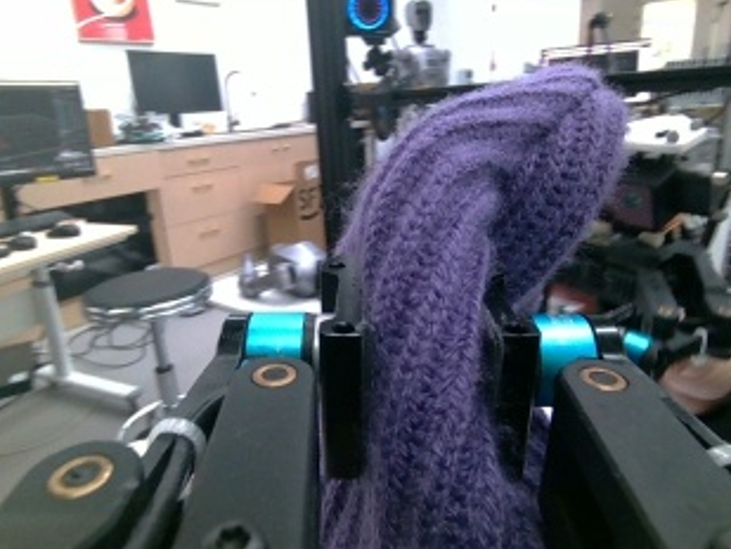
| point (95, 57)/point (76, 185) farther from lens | Point (95, 57) |
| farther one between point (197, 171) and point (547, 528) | Point (197, 171) |
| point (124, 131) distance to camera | 9.1 ft |
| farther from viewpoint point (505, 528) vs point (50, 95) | Point (50, 95) |
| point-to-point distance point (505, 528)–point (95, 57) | 11.8 ft |
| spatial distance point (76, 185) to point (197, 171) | 2.3 ft |
